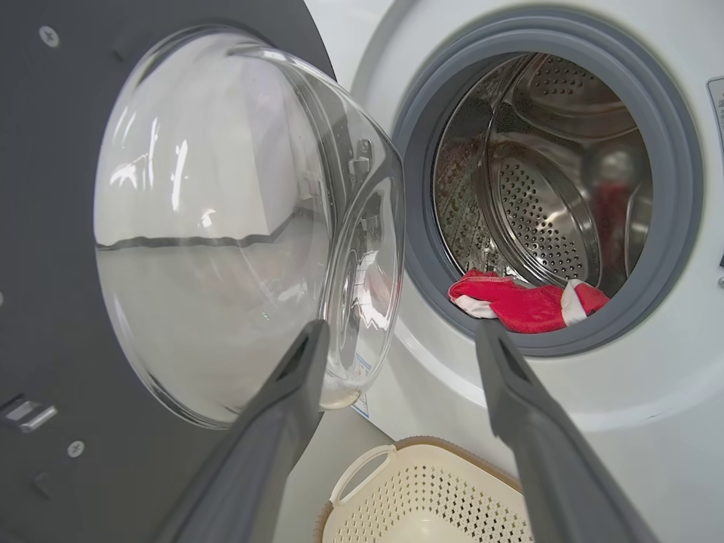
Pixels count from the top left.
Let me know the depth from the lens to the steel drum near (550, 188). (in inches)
Roughly 25.7 in.

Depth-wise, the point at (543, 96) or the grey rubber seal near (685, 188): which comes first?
The grey rubber seal near (685, 188).

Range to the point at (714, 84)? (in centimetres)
Roughly 21.1 cm.

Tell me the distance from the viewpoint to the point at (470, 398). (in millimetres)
Roughly 455 mm.

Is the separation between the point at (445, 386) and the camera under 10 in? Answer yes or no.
No.

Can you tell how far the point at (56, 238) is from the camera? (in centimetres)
Roughly 15.1 cm.

